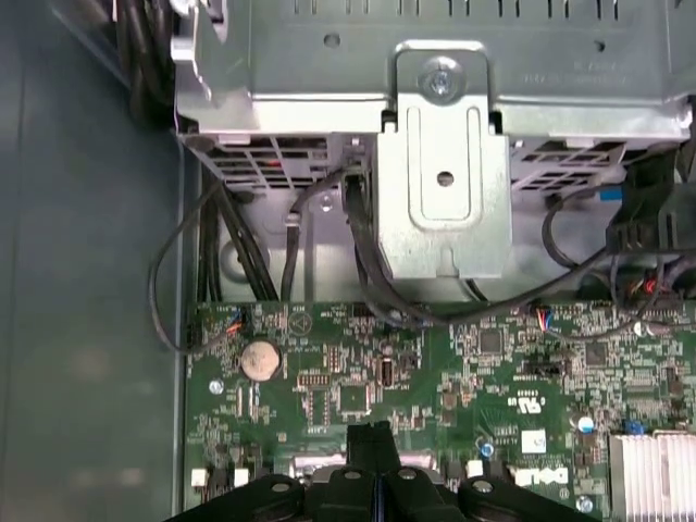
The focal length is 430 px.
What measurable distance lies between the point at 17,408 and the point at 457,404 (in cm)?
19.1

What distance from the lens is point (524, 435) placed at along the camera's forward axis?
22.9 centimetres

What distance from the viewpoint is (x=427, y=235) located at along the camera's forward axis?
6.01 inches

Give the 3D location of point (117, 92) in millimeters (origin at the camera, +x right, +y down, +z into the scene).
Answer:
(-86, -65, 162)

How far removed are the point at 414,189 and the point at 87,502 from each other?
0.503 feet

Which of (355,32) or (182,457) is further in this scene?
(182,457)

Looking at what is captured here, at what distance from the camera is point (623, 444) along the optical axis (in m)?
0.222

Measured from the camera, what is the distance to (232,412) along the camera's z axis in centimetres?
22.6

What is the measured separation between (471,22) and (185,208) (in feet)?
0.525

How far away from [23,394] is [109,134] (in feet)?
0.304

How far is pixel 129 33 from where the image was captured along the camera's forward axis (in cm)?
13.7

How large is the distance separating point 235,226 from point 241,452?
0.121 meters

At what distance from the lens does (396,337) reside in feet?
0.759

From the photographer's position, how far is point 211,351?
229 millimetres

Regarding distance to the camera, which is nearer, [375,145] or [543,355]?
[375,145]

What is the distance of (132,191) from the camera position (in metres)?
0.174

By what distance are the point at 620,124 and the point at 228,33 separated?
14.3 cm

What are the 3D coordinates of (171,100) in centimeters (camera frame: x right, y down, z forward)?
(-6.8, -6.4, 16.7)

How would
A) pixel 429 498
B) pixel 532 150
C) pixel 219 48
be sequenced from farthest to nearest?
pixel 532 150
pixel 219 48
pixel 429 498

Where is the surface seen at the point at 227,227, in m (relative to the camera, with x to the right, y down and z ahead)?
(-0.066, -0.021, 0.241)

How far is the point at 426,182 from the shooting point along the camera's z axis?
0.505ft

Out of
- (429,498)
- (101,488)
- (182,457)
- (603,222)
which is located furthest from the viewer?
(603,222)

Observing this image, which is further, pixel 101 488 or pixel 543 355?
pixel 543 355
